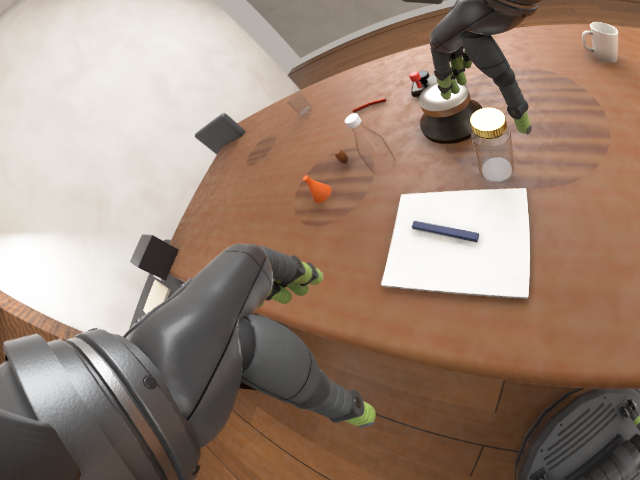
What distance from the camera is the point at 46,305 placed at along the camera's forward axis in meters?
1.21

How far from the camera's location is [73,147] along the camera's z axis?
1352 millimetres

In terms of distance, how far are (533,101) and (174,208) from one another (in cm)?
246.3

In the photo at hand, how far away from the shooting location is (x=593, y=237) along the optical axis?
26.5 cm

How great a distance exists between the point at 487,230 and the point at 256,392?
1537 millimetres

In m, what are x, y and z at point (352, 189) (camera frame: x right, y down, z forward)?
(0.080, -0.125, 0.647)

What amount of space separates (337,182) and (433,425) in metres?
0.99

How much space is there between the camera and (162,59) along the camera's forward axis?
180.9 cm

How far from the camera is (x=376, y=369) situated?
42.77 inches

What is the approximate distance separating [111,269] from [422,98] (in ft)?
7.57

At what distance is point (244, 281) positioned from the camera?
0.11 metres

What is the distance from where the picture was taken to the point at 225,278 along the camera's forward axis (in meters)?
0.10

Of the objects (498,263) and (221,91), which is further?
(221,91)

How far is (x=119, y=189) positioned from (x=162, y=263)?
1.18 metres

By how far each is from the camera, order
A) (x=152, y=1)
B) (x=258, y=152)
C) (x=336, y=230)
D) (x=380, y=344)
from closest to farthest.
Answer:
(x=380, y=344) → (x=336, y=230) → (x=258, y=152) → (x=152, y=1)

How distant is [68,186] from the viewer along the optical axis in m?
1.36

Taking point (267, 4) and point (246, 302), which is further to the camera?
point (267, 4)

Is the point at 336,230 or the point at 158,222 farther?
the point at 158,222

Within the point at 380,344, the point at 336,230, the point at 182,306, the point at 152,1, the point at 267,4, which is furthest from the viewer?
the point at 267,4

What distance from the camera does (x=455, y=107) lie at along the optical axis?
0.46m

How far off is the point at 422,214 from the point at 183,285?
466 millimetres

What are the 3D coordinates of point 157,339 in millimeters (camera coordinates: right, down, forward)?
(-48, 29, 64)

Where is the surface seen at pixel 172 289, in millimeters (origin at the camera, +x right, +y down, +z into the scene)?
(-789, 265, 1256)
